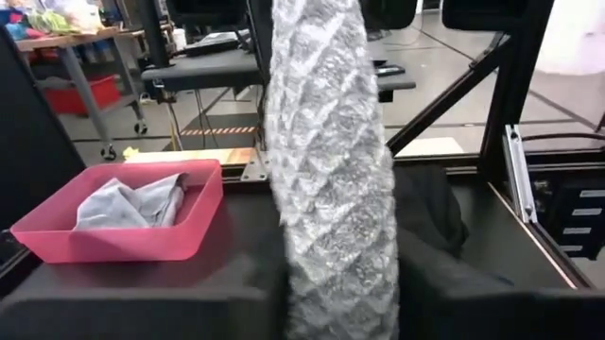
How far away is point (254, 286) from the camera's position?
0.057 metres

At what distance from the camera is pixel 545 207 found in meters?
0.545

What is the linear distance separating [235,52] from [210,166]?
2.081ft

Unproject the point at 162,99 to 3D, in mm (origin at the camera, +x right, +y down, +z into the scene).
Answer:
(-468, -239, 996)

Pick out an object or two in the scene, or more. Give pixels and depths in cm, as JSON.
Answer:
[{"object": "bunched cloth", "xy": [336, 293], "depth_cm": 6.9}]

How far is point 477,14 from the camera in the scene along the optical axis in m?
0.155

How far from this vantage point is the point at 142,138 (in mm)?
3009

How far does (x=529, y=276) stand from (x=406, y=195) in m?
0.171

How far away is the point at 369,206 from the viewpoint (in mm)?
67

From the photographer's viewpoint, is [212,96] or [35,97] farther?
[212,96]

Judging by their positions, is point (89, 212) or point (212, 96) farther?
point (212, 96)

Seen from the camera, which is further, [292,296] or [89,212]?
[89,212]

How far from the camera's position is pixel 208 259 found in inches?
16.86

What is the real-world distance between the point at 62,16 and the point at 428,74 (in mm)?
3755

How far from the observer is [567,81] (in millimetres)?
3354

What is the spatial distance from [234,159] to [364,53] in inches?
24.66

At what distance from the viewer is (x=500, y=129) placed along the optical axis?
486 mm

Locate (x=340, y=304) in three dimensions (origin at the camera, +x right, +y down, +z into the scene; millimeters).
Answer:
(8, 30, 69)
